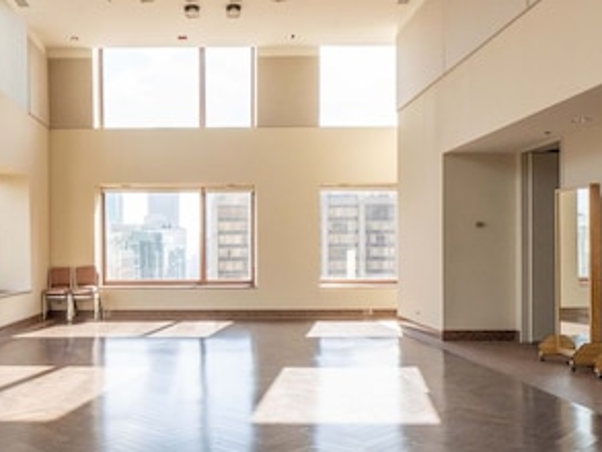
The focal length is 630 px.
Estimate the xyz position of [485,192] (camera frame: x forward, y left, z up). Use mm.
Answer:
(8341, -2246, 394)

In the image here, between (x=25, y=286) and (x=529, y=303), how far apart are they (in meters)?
7.13

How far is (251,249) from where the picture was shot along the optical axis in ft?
36.4

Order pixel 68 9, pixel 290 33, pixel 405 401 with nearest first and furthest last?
1. pixel 405 401
2. pixel 68 9
3. pixel 290 33

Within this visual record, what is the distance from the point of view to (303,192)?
11129 millimetres

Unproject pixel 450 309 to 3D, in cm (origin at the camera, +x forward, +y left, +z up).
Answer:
(816, -181, -107)

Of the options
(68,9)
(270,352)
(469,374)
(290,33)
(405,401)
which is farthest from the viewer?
(290,33)

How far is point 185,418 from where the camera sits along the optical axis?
4.11 meters

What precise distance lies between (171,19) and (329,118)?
340cm

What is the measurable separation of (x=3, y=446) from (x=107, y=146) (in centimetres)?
805

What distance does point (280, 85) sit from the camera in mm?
11183

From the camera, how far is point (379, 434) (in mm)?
3877

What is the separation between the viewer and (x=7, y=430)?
367cm

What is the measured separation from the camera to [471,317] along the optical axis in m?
8.20

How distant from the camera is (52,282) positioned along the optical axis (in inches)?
402

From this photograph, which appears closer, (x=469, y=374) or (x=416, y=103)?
(x=469, y=374)

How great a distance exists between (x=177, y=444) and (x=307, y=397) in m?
1.52

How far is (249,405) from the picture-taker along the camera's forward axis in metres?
4.52

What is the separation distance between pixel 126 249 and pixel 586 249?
7301 mm

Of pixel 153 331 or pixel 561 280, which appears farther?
pixel 153 331

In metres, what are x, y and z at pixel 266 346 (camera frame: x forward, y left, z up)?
(7.60, 0.46, -1.48)

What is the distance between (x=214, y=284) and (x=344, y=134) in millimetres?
3459

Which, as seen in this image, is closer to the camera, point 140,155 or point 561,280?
point 561,280
